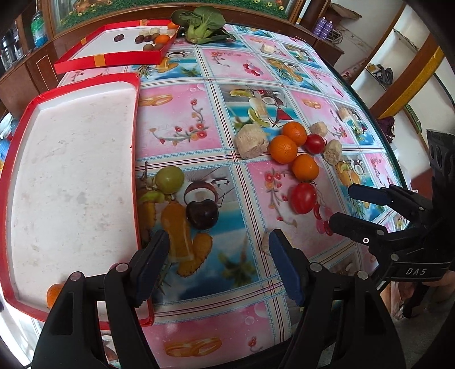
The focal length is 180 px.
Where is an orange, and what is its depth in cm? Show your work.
Position in the image: (281, 148)
Edge pixels: (272, 139), (293, 160)
Apparent size = √((293 - 272)² + (160 - 139)²) = 30 px
True size ≈ 3.4 cm
Distance = focal length × true size / apparent size = 180 × 3.4 / 30 = 20.4 cm
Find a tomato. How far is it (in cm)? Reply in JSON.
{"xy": [304, 196], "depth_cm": 16.8}
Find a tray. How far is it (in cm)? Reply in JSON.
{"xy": [92, 203], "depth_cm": 14.1}
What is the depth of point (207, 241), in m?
0.158
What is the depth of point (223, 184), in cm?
18.3
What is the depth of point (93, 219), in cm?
13.6
